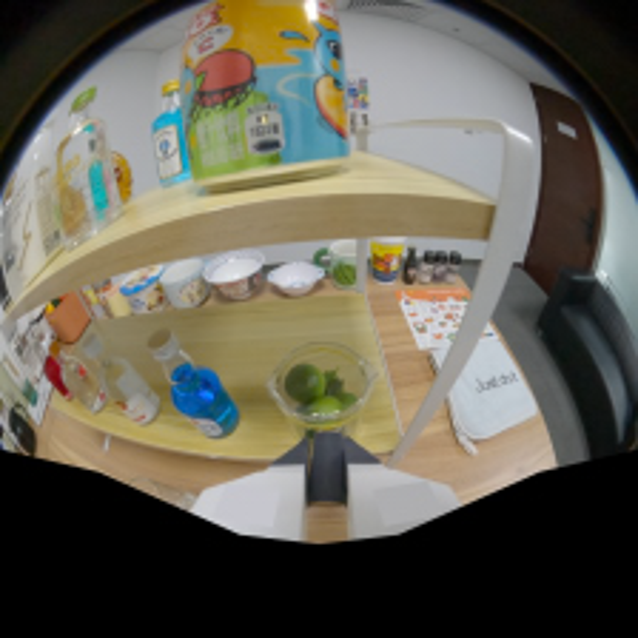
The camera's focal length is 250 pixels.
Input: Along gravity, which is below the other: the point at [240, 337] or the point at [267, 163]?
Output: It's the point at [240, 337].
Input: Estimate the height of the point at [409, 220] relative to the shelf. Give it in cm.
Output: It's 16.3 cm up.
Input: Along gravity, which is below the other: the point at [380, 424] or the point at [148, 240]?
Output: The point at [380, 424] is lower.
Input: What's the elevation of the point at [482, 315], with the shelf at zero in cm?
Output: Its height is 13.5 cm.
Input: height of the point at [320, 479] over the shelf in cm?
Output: It's 6.2 cm up.
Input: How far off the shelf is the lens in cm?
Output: The camera is at 18.2 cm.
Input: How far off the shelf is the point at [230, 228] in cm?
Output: It's 16.5 cm up.
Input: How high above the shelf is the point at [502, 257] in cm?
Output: It's 15.6 cm up.
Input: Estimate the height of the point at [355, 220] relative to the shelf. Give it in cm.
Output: Its height is 16.4 cm.
